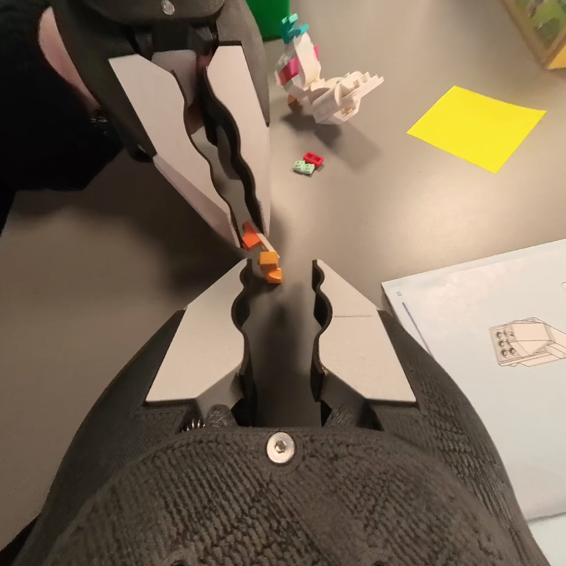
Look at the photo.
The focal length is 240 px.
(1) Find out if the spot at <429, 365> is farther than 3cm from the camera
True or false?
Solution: True.
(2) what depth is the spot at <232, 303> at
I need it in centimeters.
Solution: It's 9.8cm away.
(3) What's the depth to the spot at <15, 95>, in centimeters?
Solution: Close to 16.9cm.
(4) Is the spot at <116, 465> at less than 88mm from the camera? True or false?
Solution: True.
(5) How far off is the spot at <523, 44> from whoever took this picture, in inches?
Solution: 9.3in or so.
